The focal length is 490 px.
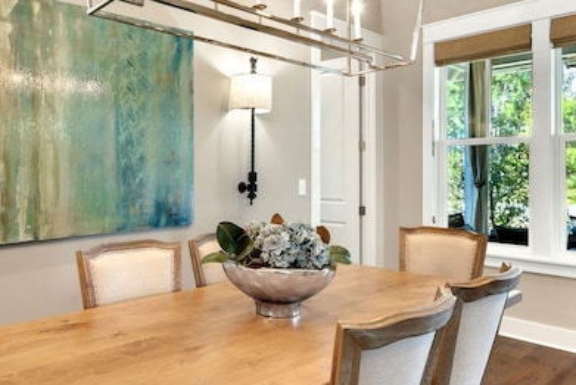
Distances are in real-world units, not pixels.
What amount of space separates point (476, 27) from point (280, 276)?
131 inches

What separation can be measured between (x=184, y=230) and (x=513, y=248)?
2.62 metres

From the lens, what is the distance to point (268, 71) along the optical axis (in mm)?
3467

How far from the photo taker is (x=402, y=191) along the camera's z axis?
4535 millimetres

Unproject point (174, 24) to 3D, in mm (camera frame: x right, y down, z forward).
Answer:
(-680, -998, 2858)

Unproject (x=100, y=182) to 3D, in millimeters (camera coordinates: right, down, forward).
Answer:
(-977, -53, 2460)

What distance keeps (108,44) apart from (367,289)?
70.2 inches

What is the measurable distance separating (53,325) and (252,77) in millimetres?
2038

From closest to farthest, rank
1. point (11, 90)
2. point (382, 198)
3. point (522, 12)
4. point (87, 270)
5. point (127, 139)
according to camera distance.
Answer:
point (87, 270) < point (11, 90) < point (127, 139) < point (522, 12) < point (382, 198)

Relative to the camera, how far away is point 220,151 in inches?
123

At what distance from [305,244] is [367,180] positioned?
2952 millimetres

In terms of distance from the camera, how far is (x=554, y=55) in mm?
3765

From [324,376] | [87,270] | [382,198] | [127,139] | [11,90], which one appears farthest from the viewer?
[382,198]

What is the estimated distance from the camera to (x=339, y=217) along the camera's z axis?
454 centimetres

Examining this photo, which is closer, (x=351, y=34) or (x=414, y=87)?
(x=351, y=34)

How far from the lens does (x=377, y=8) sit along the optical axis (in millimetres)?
4597

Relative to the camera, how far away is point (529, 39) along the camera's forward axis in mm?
3820

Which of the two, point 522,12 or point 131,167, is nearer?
point 131,167

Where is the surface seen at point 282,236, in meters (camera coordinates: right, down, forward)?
(-0.02, 0.14, 1.57)

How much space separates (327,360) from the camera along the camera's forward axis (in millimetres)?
1261

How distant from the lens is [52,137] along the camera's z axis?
2.27 m

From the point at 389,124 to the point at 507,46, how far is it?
110 centimetres

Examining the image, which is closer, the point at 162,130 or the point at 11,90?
the point at 11,90
